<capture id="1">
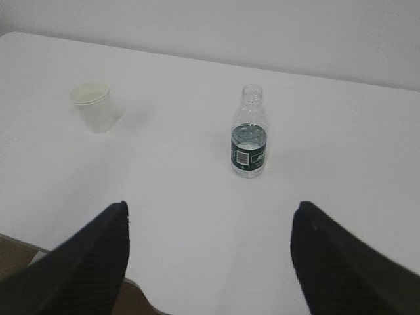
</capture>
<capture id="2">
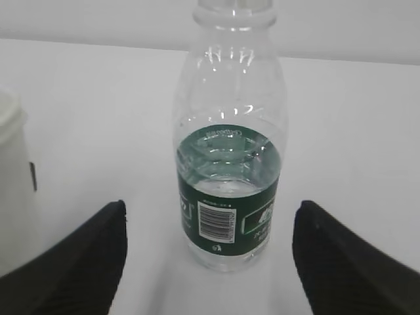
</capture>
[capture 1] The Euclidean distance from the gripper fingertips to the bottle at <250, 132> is 15.1 inches.
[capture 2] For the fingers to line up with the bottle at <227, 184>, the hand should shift 0.4 inches right.
